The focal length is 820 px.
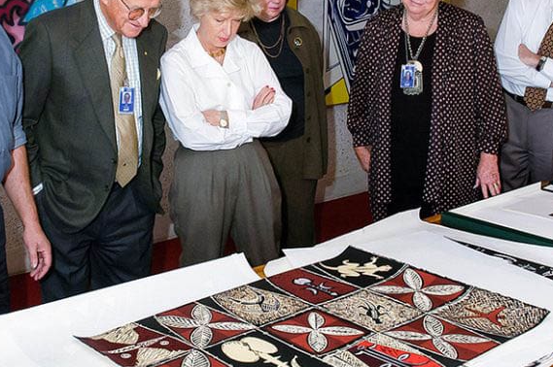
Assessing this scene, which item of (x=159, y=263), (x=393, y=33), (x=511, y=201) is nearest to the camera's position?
(x=511, y=201)

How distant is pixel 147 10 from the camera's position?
236cm

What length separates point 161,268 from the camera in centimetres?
409

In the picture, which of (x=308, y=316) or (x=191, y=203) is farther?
(x=191, y=203)

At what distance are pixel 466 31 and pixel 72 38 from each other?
138cm

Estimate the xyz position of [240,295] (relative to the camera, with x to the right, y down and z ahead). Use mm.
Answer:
(-72, 223, 1647)

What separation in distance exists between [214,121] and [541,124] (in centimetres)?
149

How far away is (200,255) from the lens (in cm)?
267

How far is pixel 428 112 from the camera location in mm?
2937

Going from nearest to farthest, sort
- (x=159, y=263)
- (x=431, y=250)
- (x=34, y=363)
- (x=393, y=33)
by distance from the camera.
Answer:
(x=34, y=363), (x=431, y=250), (x=393, y=33), (x=159, y=263)

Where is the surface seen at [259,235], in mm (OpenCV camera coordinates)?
(-59, 175, 2777)

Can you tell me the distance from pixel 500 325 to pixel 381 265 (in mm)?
343

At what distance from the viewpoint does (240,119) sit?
262cm

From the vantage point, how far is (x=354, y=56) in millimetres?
5086

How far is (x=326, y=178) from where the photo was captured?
17.3 ft

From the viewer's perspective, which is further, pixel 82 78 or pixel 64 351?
pixel 82 78

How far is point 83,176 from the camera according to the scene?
96.9 inches

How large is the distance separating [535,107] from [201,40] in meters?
1.48

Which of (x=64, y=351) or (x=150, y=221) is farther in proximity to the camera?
(x=150, y=221)

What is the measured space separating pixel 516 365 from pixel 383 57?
5.60 feet

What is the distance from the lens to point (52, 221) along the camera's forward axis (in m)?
2.49

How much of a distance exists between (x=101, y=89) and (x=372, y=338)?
1.29 meters

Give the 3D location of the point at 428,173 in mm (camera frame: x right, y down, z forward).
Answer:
(548, -37, 2984)
